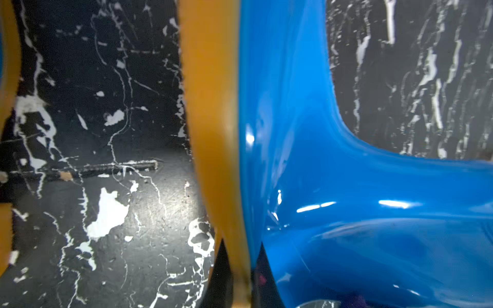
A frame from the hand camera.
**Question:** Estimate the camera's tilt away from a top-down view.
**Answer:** around 24 deg

